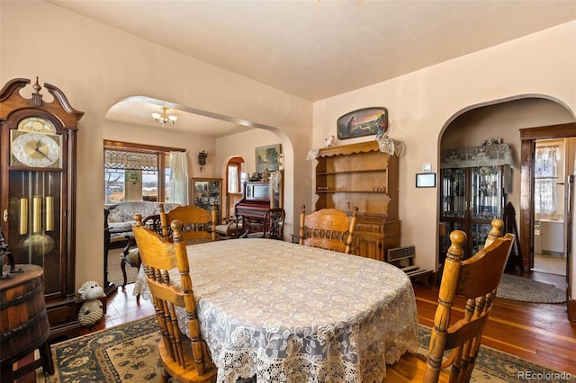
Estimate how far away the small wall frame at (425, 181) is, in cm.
351.0
